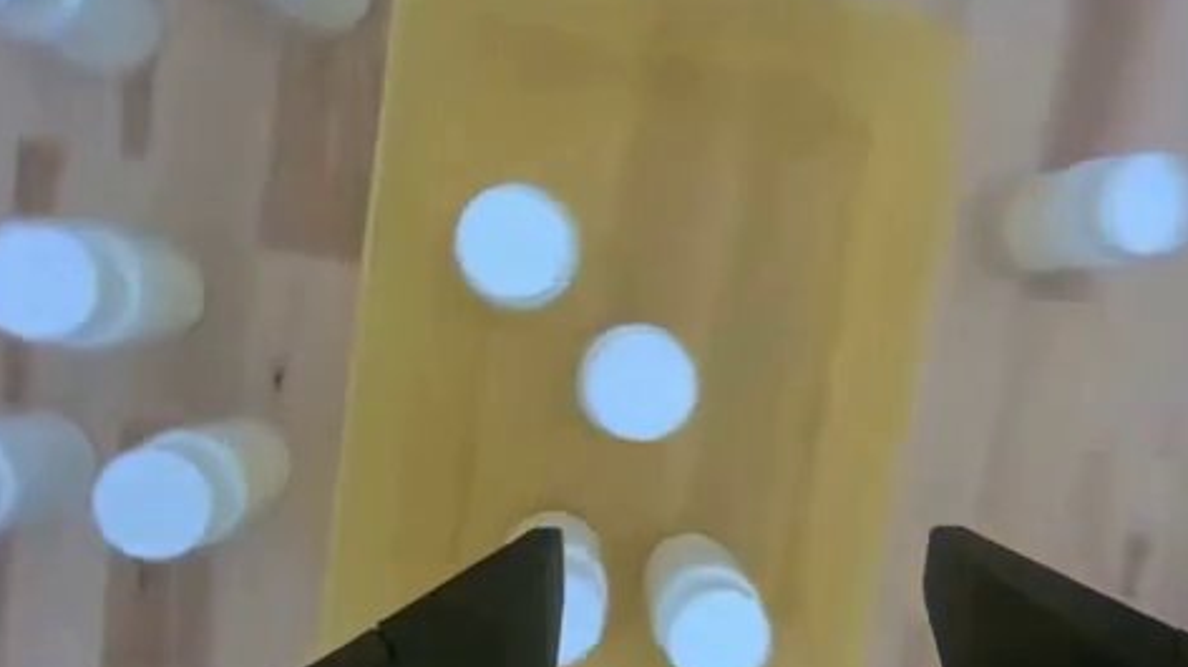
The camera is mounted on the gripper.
Q1. With x set to the bottle @ 81,285's center column, would img[:, x:] contain the round white cap @ 635,378's center?
A1. yes

Q2. Reading this photo right to left, which comes first, the round white cap @ 635,378 or the bottle @ 81,285?
A2. the round white cap

